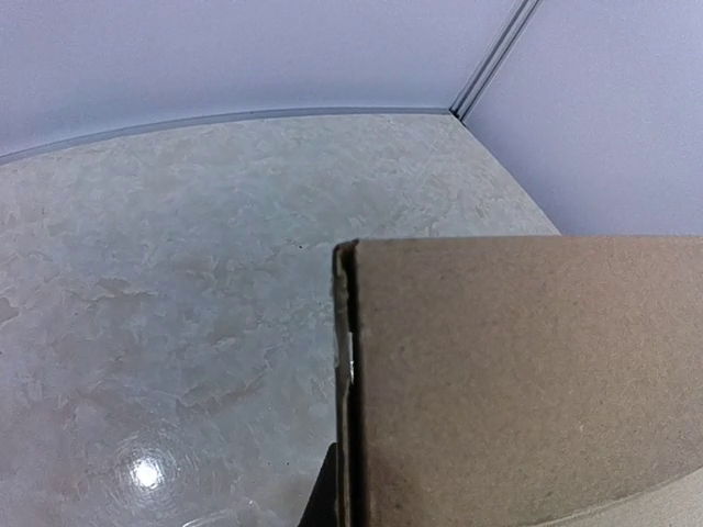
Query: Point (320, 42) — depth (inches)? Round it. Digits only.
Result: 19
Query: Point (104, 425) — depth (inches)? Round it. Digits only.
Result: 9
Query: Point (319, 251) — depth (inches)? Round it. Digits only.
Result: 15
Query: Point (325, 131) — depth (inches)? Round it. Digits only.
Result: 21
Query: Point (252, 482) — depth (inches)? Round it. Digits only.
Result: 10
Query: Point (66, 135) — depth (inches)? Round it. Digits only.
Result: 14
